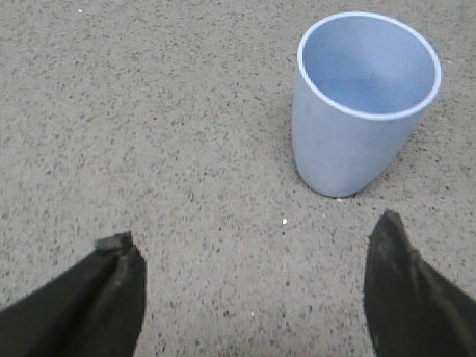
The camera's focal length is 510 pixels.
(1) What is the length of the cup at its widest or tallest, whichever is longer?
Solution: Somewhere around 4.4 inches.
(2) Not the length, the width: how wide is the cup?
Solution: Around 2.7 inches across.
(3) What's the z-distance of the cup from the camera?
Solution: Approximately 13.1 inches.
